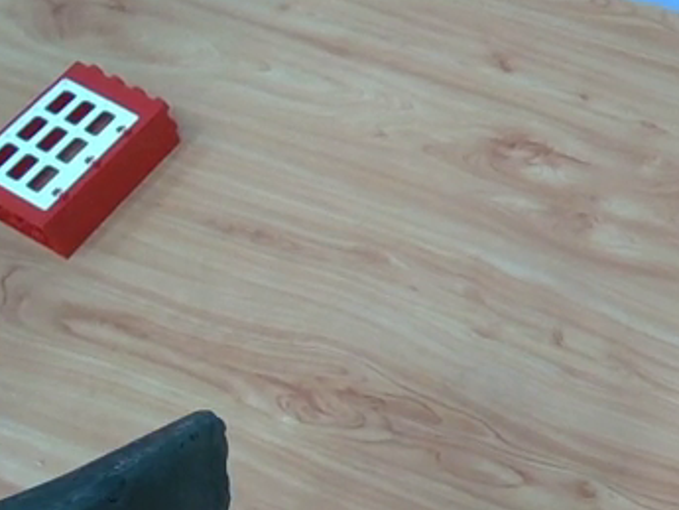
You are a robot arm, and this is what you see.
Of the surface at (130, 223) and the surface at (12, 32), the lower depth value goes to the surface at (130, 223).
Measured from the camera, the surface at (599, 79) is 52.6 cm away.
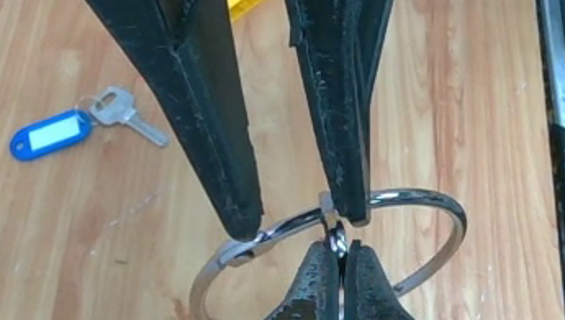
Of the surface at (531, 269) and the surface at (470, 63), the lower depth value goes to the surface at (531, 269).
Measured from the camera, the surface at (285, 274) is 38.5 cm away.
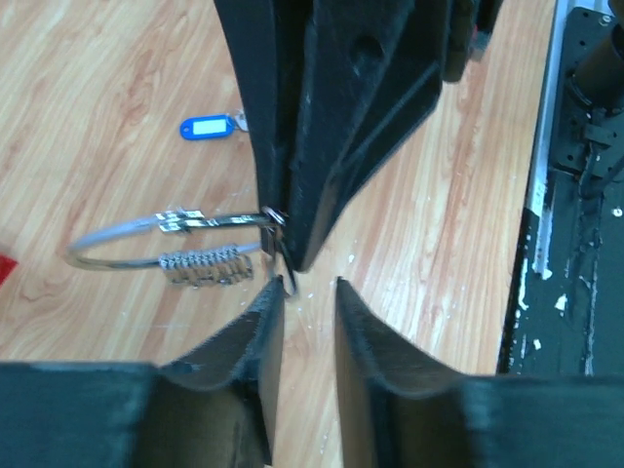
Of the surface at (214, 24) and the surface at (495, 356), the lower depth value goes to the surface at (495, 356).
Measured from the camera, the surface at (590, 327) is 34.9 cm away.
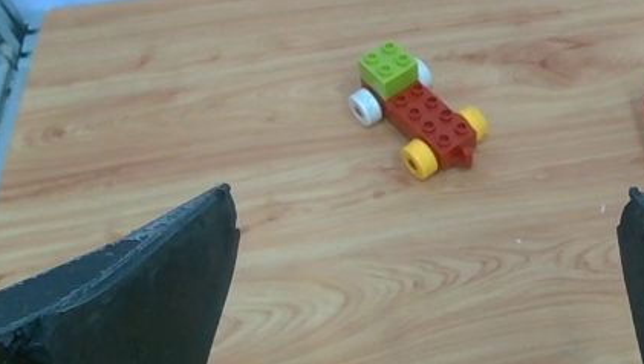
Measured from the camera, the surface at (68, 217) is 50.1 cm away.
